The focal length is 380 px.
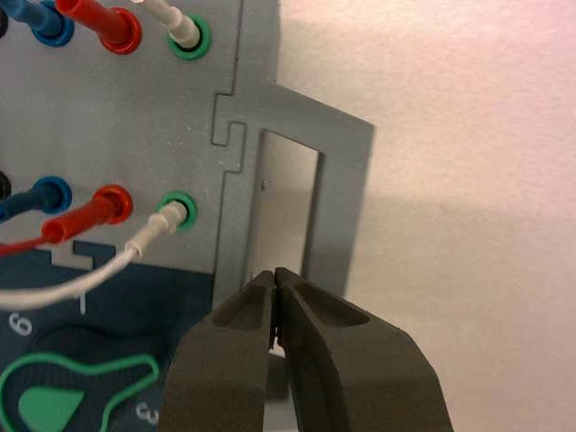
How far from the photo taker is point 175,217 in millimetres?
127

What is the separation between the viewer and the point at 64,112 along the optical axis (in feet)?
0.418

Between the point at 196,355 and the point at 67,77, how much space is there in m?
0.108

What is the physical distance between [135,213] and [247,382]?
0.087m

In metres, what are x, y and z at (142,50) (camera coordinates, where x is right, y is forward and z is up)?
(-0.049, 0.124, 0.055)

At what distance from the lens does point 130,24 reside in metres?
0.119

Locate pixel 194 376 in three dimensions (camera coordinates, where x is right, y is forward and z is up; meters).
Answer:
(-0.017, 0.069, -0.030)

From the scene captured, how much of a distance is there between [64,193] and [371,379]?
0.388ft

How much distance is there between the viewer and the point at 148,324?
14.4cm

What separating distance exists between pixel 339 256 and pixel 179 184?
62 millimetres

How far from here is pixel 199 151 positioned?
0.428 ft

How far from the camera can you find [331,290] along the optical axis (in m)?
0.142

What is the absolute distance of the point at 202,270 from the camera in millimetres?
140

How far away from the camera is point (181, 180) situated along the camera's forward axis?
0.133 m

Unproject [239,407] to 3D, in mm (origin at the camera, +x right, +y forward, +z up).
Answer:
(-9, 69, -35)

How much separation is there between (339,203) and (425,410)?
0.074 m

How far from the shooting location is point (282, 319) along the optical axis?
4.87 inches

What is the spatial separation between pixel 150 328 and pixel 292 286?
6.5 centimetres
